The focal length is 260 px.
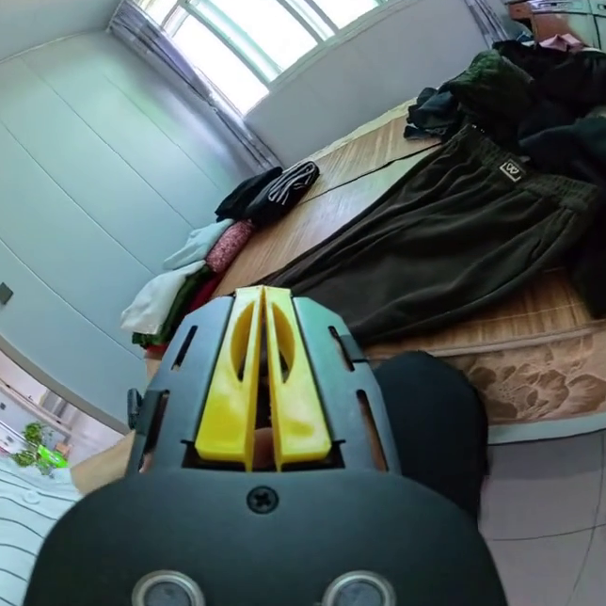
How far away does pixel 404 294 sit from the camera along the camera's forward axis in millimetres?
405

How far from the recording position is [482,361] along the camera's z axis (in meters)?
0.275

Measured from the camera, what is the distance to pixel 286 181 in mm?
1068

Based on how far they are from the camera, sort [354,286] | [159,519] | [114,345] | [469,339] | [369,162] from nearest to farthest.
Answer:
[159,519] < [469,339] < [354,286] < [369,162] < [114,345]

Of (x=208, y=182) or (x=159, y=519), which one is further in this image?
(x=208, y=182)

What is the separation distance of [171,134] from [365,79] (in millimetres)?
1781

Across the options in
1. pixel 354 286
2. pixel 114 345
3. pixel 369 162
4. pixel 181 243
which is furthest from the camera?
pixel 181 243

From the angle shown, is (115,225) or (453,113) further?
(115,225)

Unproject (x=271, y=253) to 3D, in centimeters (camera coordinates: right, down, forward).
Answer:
(-11.0, -17.6, 91.0)

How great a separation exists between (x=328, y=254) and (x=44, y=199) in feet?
6.107

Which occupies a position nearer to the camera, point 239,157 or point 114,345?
point 114,345

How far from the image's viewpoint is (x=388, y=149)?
2.994 ft

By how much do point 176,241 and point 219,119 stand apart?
4.842 feet

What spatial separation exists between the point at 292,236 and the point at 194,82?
2.426m

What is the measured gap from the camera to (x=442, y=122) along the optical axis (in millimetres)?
661

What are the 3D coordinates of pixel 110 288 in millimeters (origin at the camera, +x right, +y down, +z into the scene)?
(-1244, -98, 1404)

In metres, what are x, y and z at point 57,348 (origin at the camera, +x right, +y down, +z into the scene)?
(-1.418, 0.274, 1.081)

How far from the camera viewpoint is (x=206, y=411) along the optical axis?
65mm

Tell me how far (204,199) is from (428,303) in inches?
88.41

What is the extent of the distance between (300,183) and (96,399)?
168.1cm

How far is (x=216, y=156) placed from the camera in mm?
2297

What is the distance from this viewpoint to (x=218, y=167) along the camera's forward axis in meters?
2.296

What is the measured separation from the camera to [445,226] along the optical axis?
1.395 ft
